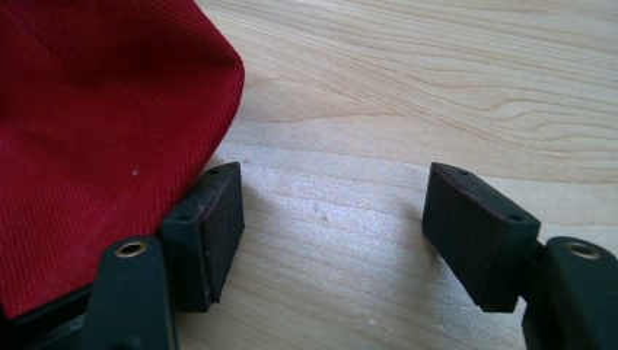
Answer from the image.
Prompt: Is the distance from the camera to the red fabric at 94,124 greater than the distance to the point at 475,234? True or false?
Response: True.

